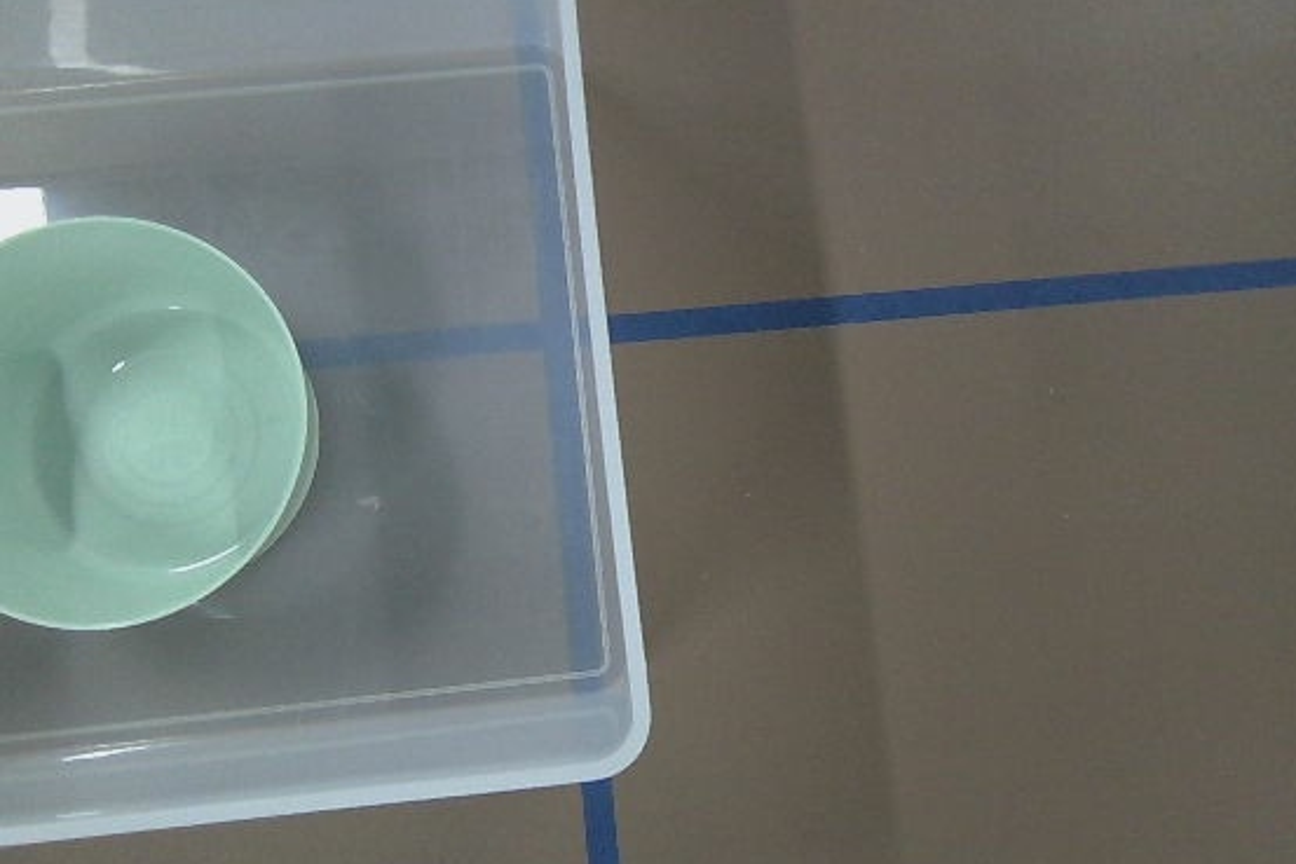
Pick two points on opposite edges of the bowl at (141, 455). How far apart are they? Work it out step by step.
Real size ≈ 11.9 cm
Edge pixels: (159, 225), (159, 619)
Apparent size = 619 - 225 = 394 px
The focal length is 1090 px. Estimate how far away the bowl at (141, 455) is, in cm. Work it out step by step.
Distance from the camera = focal length × real size / apparent size = 1090 × 11.9 / 394 = 32.9 cm
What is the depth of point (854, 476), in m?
0.372
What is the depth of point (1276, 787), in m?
0.372
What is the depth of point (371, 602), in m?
0.360
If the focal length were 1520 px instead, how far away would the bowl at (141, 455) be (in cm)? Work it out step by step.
Distance from the camera = focal length × real size / apparent size = 1520 × 11.9 / 394 = 45.9 cm
